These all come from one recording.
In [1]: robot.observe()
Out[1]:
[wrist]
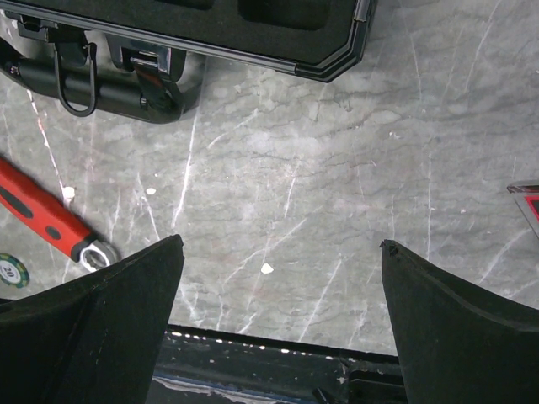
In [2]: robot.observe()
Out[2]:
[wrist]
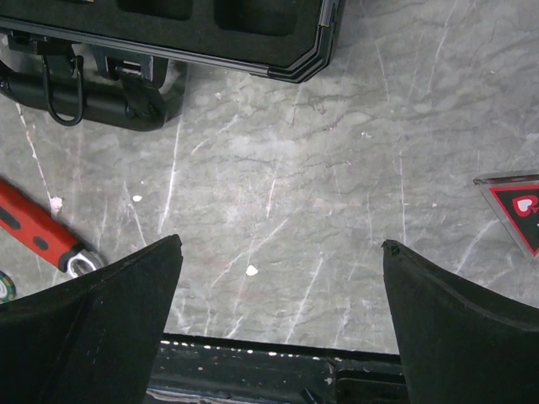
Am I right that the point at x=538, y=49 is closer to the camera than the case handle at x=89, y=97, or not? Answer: yes
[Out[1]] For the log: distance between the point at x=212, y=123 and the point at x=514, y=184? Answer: 191 mm
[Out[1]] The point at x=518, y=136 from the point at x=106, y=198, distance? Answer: 291 mm
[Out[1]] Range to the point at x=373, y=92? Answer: 207 mm
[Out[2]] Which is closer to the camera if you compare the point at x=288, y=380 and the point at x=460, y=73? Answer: the point at x=460, y=73
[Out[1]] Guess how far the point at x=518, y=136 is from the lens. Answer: 193 mm
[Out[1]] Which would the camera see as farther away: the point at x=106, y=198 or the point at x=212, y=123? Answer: the point at x=106, y=198
